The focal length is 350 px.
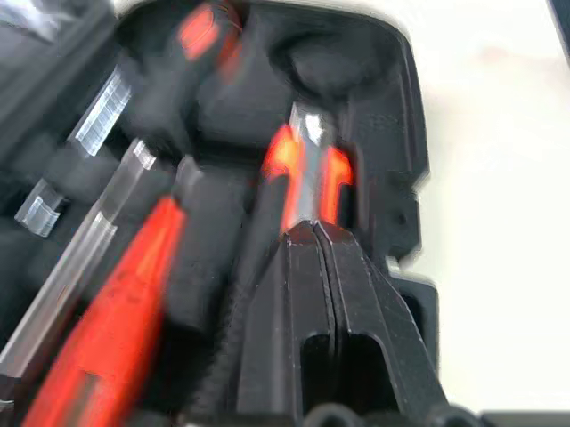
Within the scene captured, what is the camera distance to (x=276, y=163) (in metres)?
0.102

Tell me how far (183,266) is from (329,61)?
113mm

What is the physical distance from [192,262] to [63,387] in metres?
0.039

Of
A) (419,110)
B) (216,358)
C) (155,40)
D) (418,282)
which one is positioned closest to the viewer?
(216,358)

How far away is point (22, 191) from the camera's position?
10.7 centimetres

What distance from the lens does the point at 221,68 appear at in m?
0.144

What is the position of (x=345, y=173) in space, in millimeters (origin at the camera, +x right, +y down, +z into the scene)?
(19, -14, 113)

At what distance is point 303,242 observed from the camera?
73 mm

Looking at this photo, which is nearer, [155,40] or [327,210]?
[327,210]

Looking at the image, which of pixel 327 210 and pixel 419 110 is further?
pixel 419 110

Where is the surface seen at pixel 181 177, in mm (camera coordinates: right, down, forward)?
(-32, -12, 111)

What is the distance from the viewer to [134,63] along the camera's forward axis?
0.487ft

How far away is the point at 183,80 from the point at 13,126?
0.191 ft

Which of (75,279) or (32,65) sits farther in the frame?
(32,65)

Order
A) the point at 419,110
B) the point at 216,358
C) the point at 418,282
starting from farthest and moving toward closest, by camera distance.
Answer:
1. the point at 419,110
2. the point at 418,282
3. the point at 216,358

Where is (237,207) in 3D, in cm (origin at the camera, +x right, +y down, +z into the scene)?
(-1.4, -0.3, 10.7)

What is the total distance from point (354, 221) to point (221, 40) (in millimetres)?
102

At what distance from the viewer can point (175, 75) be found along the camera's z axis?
13.3cm

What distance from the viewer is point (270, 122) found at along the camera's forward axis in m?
0.127

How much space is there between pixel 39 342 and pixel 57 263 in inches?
0.80

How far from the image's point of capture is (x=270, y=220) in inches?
3.66

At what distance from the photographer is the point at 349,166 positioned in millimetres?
117
